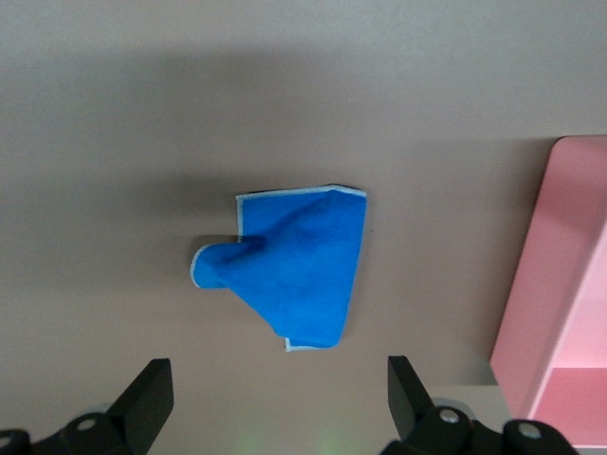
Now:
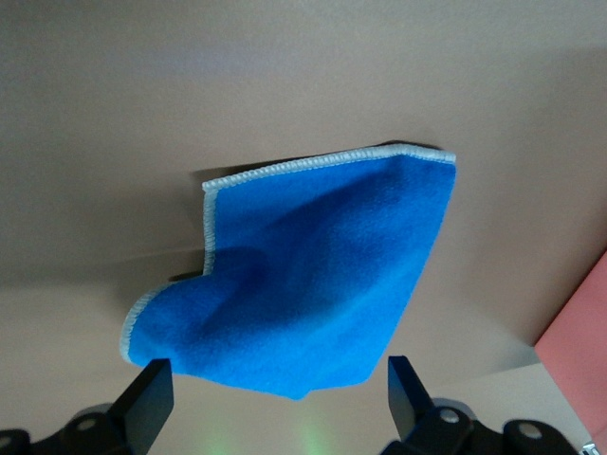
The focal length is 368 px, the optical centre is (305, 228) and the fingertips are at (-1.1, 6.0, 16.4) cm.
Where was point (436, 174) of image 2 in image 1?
[350, 200]
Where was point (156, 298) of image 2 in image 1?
[209, 248]
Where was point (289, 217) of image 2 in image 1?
[279, 220]
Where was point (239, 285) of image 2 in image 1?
[248, 247]
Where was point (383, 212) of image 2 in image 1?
[318, 216]
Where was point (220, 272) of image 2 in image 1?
[241, 243]
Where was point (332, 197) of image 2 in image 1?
[299, 210]
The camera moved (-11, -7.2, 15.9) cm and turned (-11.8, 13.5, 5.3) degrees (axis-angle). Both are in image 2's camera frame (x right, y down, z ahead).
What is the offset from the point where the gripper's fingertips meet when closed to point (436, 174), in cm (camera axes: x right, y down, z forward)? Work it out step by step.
In image 1: (350, 200)
Lens distortion: small
Corrected for the turn = (350, 200) rotated by (11.8, -13.5, -5.3) degrees = (256, 121)
Disparity in x = 256 − 436 = -180 px
Pixels from centre = 256 − 305 = -49 px
Depth = (focal length × move right − pixels from centre × move ahead) / disparity = (368 × (-11) − (-49) × 15.9) / (-180) = (-4048 − (-779.1)) / (-180) = -3268.9 / (-180) = 18.2 cm
Right of the camera = (x − centre x) × depth / focal length = (436 − 305) × 18.2 / 368 = 6.5 cm
Down from the camera = (y − centre y) × depth / focal length = (174 − 228) × 18.2 / 368 = -2.7 cm
Offset = (right, down, depth) − fingertips = (6.5, -2.7, 18.2) − (-1.1, 6.0, 16.4) = (7.6, -8.7, 1.8) cm
Between the fingers? no
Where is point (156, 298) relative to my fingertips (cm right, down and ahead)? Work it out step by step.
In image 1: (209, 248)
Lens distortion: small
Corrected for the turn = (209, 248) rotated by (11.8, -13.5, -5.3) degrees = (106, 184)
Disparity in y = 184 − 298 = -114 px
Pixels from centre = 184 − 228 = -44 px
Depth = (focal length × move down − pixels from centre × move ahead) / disparity = (368 × (-7.2) − (-44) × 15.9) / (-114) = (-2649.6 − (-699.6)) / (-114) = -1950 / (-114) = 17.1 cm
Right of the camera = (x − centre x) × depth / focal length = (156 − 305) × 17.1 / 368 = -6.9 cm
Down from the camera = (y − centre y) × depth / focal length = (298 − 228) × 17.1 / 368 = 3.3 cm
Offset = (right, down, depth) − fingertips = (-6.9, 3.3, 17.1) − (-1.1, 6.0, 16.4) = (-5.8, -2.7, 0.7) cm
Between the fingers? no
